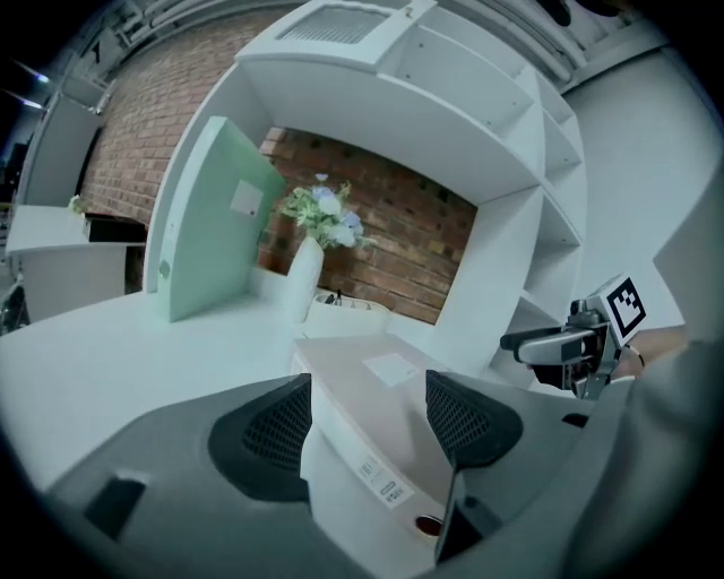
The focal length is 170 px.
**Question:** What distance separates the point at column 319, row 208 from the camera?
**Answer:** 28.4 centimeters.

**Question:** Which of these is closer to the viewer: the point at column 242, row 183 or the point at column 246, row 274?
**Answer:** The point at column 242, row 183.

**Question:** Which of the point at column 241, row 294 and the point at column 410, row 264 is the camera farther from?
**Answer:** The point at column 410, row 264.

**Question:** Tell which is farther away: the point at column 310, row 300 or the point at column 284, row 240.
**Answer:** The point at column 284, row 240.

